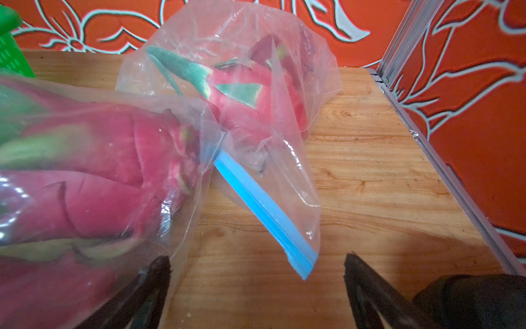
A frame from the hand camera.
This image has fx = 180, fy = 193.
From the jaws, how far left or right is the bag at <262, 79>? A rough figure will do.

Right 3 millimetres.

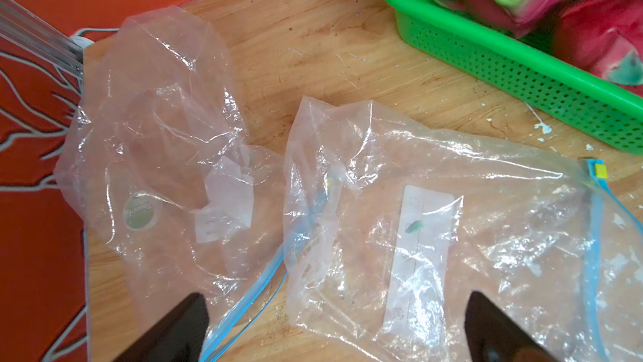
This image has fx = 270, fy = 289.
From the jaws, how far left or right is the dragon fruit at <633, 39>? A rough figure will do.

Right 247 millimetres.

